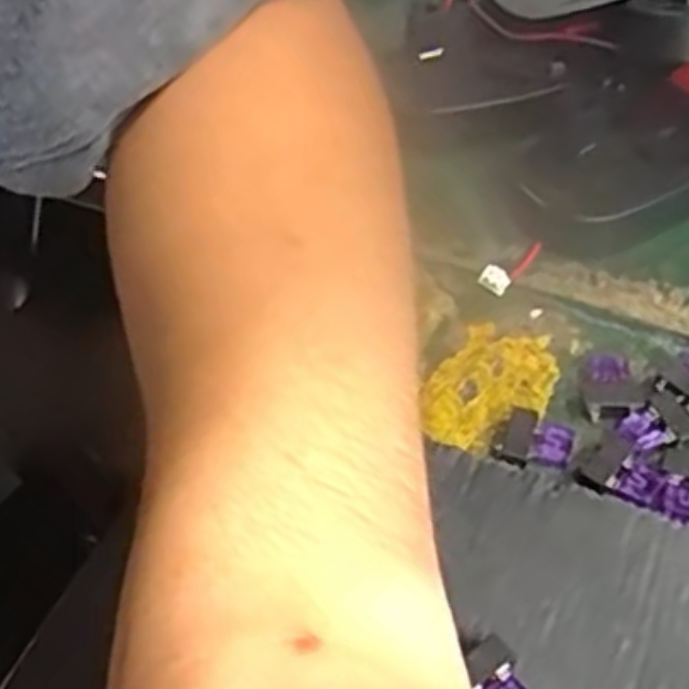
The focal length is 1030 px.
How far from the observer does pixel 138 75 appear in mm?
261

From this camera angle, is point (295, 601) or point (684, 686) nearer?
point (295, 601)

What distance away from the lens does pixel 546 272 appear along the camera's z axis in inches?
12.85

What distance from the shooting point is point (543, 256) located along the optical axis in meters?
0.33

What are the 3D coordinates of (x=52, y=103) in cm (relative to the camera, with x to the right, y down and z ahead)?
(-7.4, -6.1, 25.8)

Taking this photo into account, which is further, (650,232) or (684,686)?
(650,232)

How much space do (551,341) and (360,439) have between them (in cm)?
12.8

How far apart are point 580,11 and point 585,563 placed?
0.675ft

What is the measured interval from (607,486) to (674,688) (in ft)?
0.17

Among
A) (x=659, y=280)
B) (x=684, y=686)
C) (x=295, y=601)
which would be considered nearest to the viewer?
(x=295, y=601)

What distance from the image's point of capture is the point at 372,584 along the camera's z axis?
0.560 ft

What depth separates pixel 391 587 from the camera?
0.17 metres

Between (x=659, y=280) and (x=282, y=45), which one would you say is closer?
(x=282, y=45)

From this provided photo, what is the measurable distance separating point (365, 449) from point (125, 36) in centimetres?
12.6

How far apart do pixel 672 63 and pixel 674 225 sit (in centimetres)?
5.8

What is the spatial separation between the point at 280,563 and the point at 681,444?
147 millimetres

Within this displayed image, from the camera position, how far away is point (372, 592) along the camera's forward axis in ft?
0.56

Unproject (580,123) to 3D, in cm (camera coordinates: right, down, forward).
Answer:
(8.0, -7.5, 34.9)

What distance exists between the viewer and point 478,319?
0.31 meters

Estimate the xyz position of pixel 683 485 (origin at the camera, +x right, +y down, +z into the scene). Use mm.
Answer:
(87, 36, 266)

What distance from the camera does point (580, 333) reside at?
30.8cm

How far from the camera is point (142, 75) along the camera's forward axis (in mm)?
261

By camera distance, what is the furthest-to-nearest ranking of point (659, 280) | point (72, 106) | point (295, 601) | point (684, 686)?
point (659, 280) > point (72, 106) > point (684, 686) > point (295, 601)
